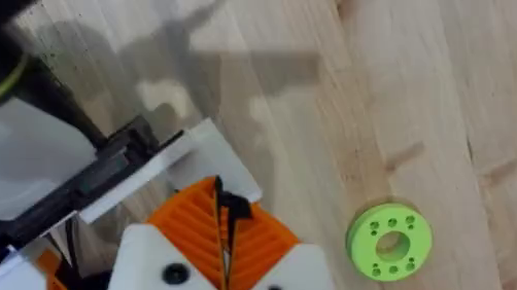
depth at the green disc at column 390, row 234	42.1 cm.
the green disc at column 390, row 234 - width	8.7 cm.
